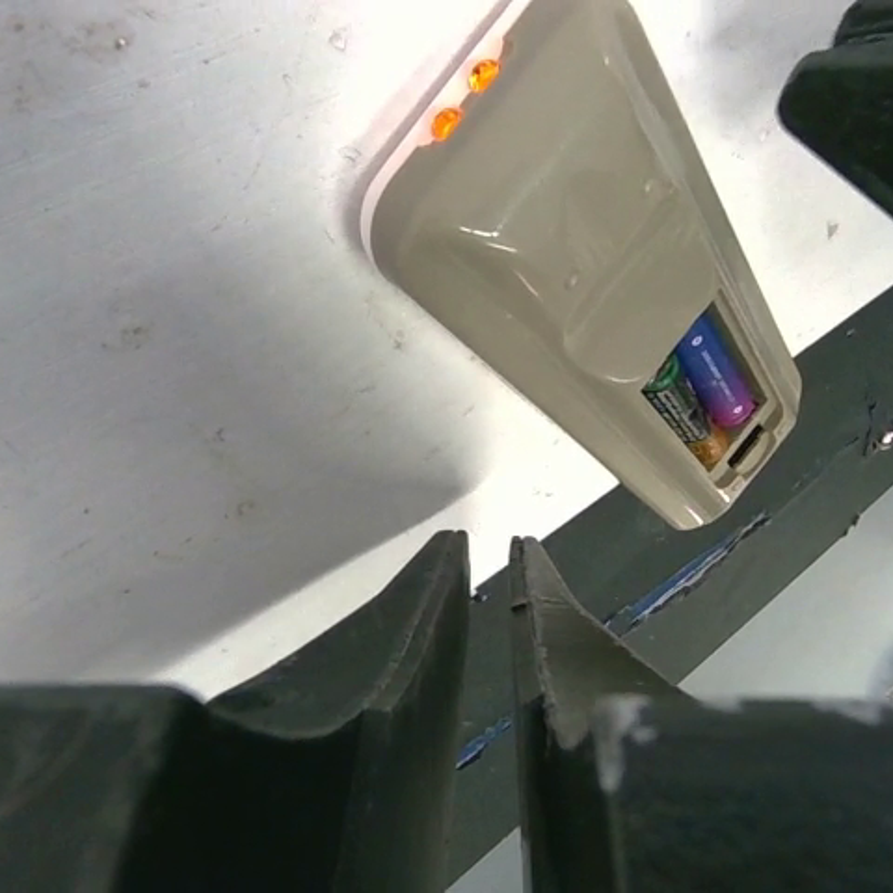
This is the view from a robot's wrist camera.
**If the image is split into two equal columns numbered 0 and 1 from the left, which holds the purple-blue battery seen at 704,358, column 0 or column 1?**
Column 1

**Relative to the purple-blue battery seen at 704,358, is a leftward gripper move in the camera view a move toward or away from it?**
Away from

